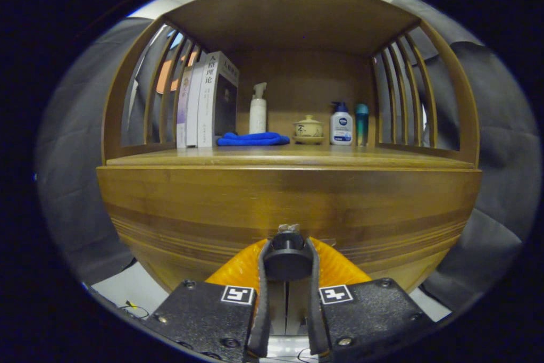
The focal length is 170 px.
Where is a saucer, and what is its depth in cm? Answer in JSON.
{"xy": [308, 140], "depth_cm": 40.2}
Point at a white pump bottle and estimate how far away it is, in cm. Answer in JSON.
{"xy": [341, 124], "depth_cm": 42.7}
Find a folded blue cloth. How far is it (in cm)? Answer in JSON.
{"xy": [253, 139], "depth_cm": 33.4}
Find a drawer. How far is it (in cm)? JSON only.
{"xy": [286, 203], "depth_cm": 12.8}
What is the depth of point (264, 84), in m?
0.407
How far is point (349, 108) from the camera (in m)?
0.452
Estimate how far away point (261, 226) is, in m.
0.132
